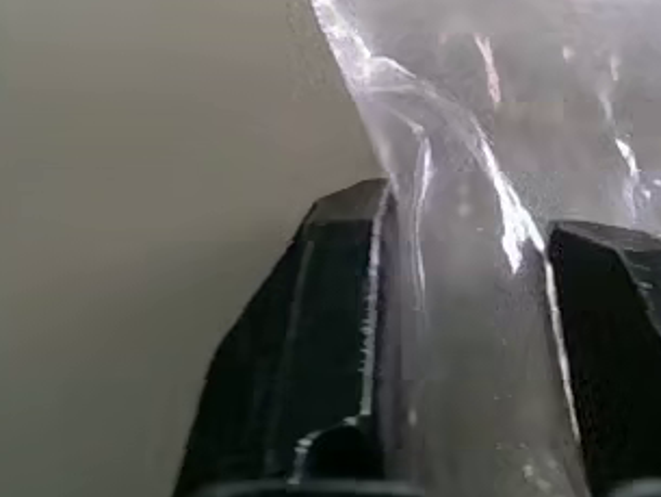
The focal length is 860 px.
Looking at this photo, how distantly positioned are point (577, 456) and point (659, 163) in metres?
0.053

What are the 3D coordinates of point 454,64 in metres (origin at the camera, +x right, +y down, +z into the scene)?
(0.018, -0.027, 0.121)

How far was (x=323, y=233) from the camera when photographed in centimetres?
8.0

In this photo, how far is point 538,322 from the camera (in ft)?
0.323

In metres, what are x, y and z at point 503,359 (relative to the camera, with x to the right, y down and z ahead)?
(0.020, 0.012, 0.095)

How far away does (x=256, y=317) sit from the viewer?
0.070 metres

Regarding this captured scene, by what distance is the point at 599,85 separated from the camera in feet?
0.412

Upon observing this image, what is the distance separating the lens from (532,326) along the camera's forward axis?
0.098m

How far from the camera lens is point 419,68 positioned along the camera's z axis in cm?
12.2

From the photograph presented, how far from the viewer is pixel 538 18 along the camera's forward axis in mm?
127

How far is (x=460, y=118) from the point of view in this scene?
116mm

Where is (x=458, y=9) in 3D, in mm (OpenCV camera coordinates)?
(19, -35, 123)

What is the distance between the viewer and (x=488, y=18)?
0.408ft

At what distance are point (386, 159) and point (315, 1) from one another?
29 mm
